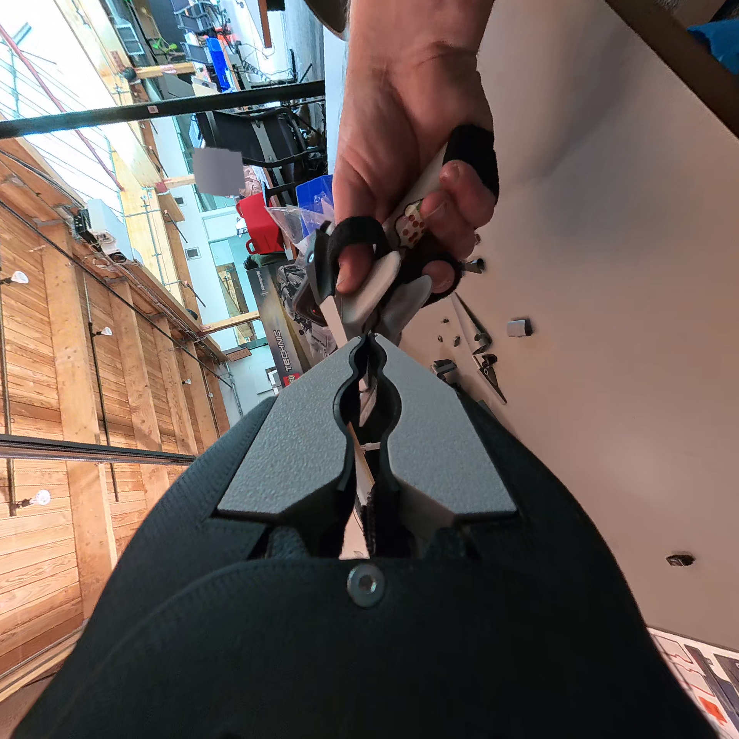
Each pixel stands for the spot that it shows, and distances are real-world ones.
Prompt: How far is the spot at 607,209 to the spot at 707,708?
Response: 365 millimetres

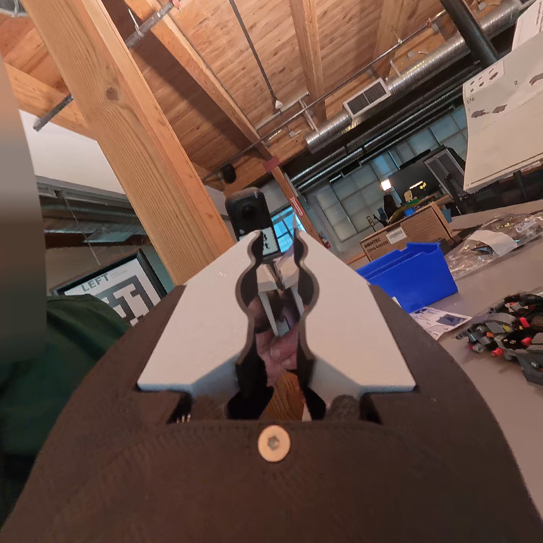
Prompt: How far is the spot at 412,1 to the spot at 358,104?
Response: 1324 millimetres

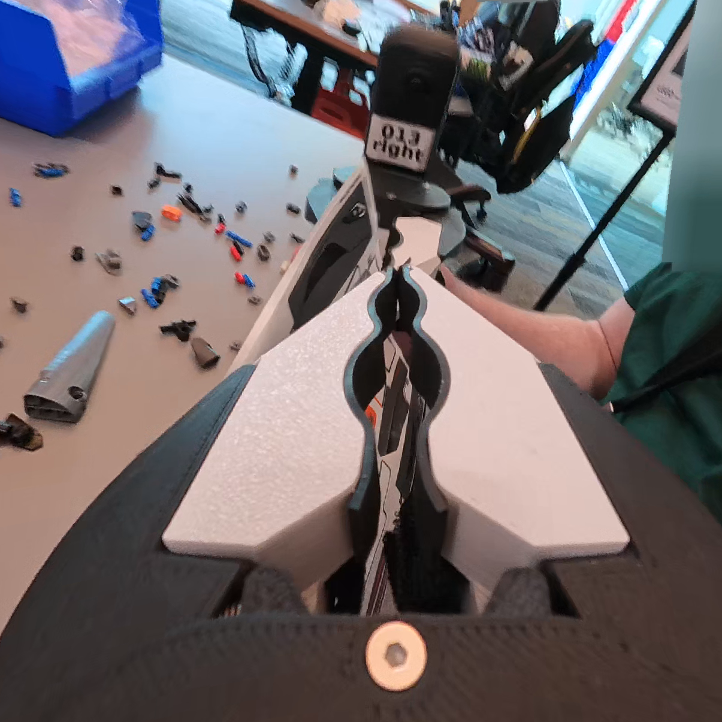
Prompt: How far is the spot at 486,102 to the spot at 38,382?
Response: 1941 millimetres

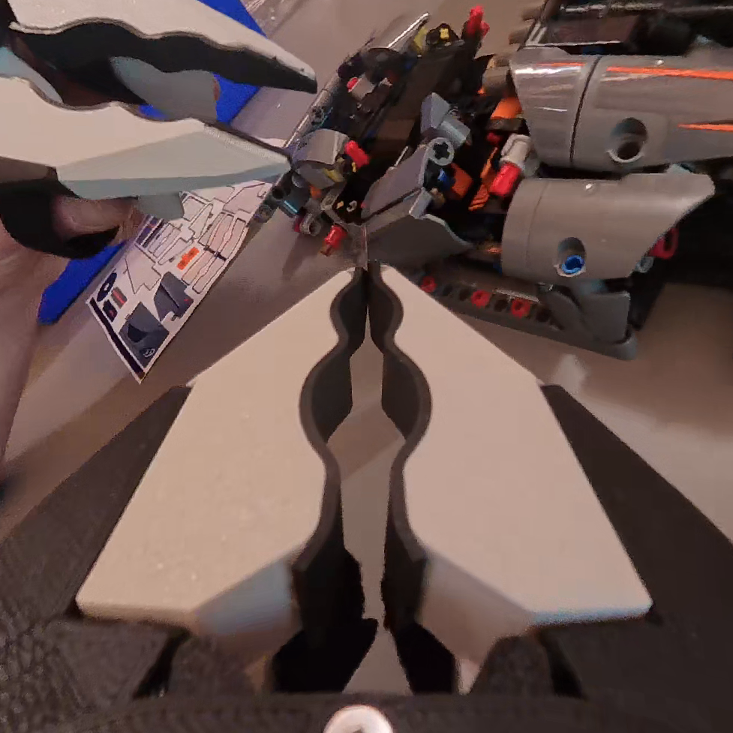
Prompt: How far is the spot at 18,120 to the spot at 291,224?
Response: 151 millimetres

